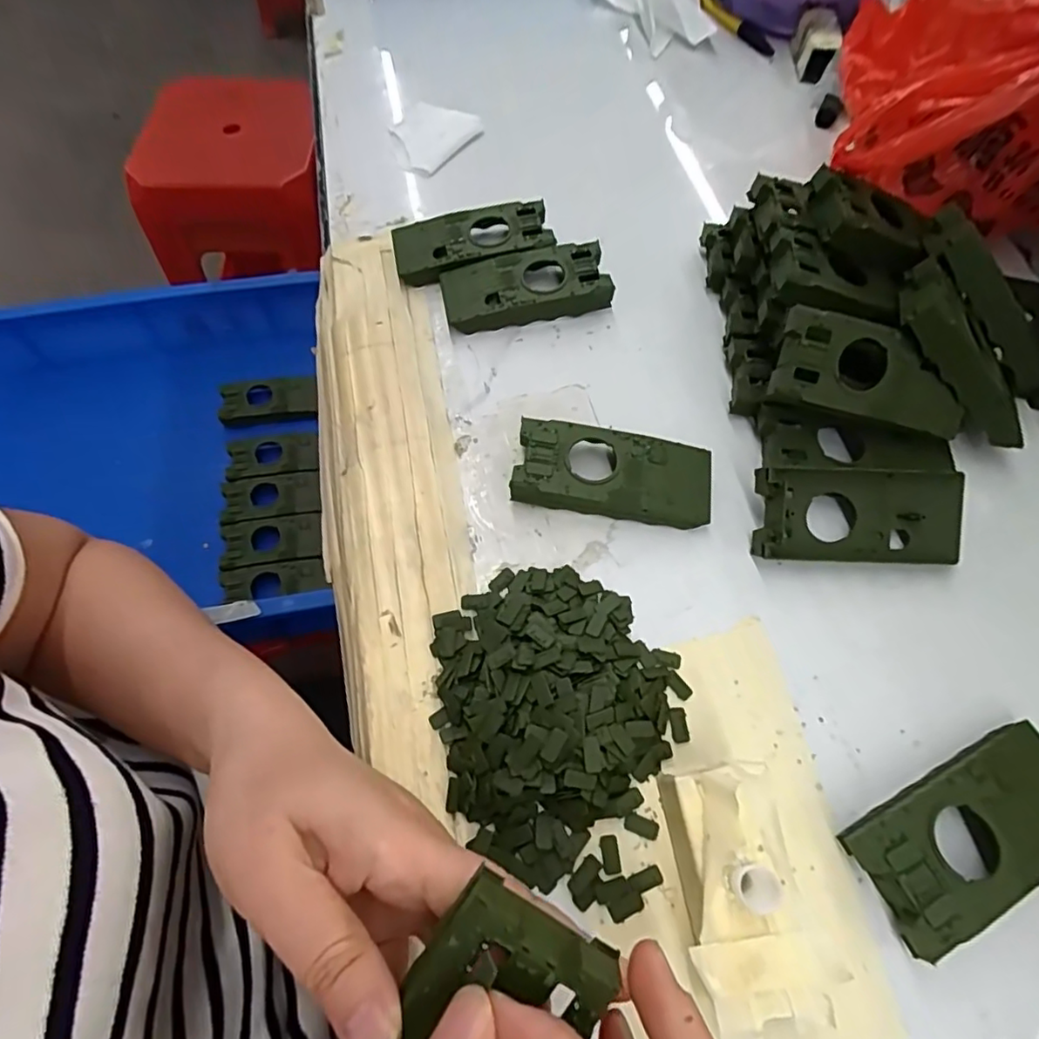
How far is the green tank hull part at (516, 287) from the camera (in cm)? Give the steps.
Edges: (443, 305), (609, 276)
True size ≈ 10.8 cm
Size in pixels = √((609 - 443)² + (305 - 276)²) = 169 px
Focal length ≈ 570 px
Depth = focal length × true size / size in pixels = 570 × 10.8 / 169 = 36.4 cm
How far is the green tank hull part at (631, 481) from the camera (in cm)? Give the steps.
Edges: (513, 468), (711, 502)
True size ≈ 10.9 cm
Size in pixels = √((711 - 513)² + (502 - 468)²) = 201 px
Depth = focal length × true size / size in pixels = 570 × 10.9 / 201 = 30.9 cm
